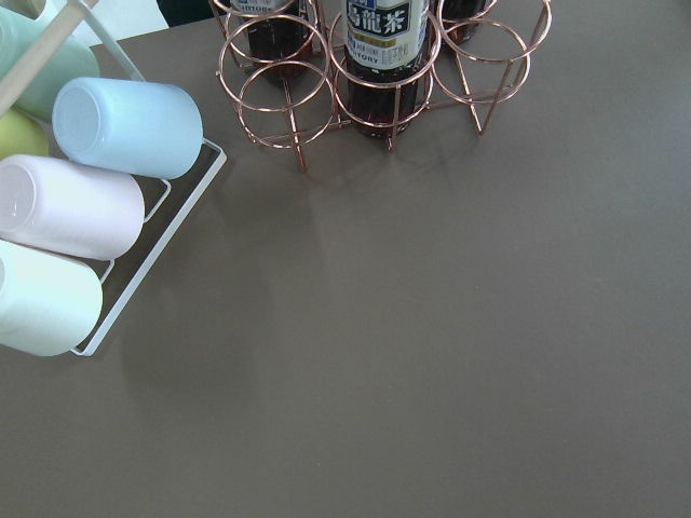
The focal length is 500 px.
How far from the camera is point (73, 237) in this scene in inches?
13.87

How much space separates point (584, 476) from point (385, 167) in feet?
1.040

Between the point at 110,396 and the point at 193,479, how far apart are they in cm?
10.5

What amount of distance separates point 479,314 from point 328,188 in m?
0.183

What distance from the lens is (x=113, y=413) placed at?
1.443 ft

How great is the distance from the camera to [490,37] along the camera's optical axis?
515mm

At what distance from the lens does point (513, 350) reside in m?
0.434

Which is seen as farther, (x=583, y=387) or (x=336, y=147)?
(x=336, y=147)

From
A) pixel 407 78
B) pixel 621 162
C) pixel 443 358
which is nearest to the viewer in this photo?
pixel 407 78

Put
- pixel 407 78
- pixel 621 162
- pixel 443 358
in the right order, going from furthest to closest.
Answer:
pixel 621 162 → pixel 443 358 → pixel 407 78

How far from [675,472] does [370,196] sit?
0.343m

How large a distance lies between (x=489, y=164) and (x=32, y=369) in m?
0.463

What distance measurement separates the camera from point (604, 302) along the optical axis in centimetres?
44.0

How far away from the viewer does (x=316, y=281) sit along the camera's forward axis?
0.461 meters

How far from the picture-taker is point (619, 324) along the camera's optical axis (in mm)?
435

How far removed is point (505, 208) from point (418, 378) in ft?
0.579

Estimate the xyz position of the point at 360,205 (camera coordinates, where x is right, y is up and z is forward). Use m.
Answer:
(0.013, 0.054, 0.477)

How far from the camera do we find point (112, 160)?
0.353 metres

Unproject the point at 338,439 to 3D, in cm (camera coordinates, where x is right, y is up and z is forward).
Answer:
(-0.6, -15.0, 42.4)

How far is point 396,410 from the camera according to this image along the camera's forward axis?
42.7cm

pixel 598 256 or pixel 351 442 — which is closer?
pixel 351 442

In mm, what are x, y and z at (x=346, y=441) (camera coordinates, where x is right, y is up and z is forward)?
(0, -152, 423)

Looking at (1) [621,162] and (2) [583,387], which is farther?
(1) [621,162]
